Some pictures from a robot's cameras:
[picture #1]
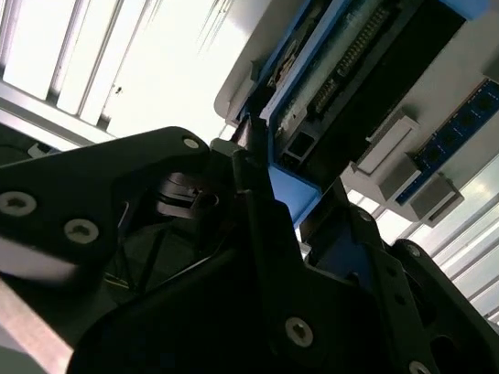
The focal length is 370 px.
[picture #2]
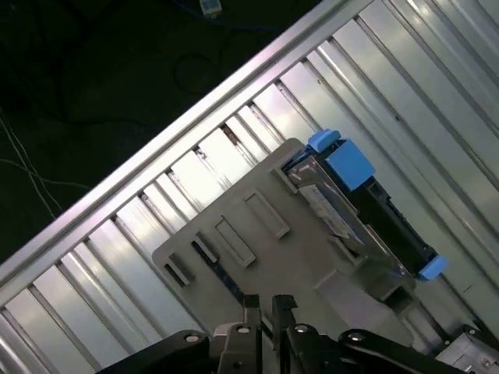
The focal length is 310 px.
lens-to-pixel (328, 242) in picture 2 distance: 33.6 cm
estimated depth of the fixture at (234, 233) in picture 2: 33.0 cm
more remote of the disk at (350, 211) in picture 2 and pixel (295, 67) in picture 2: pixel (295, 67) in picture 2
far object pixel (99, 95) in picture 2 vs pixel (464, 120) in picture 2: pixel (99, 95) in picture 2
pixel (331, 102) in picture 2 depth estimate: 35.3 cm
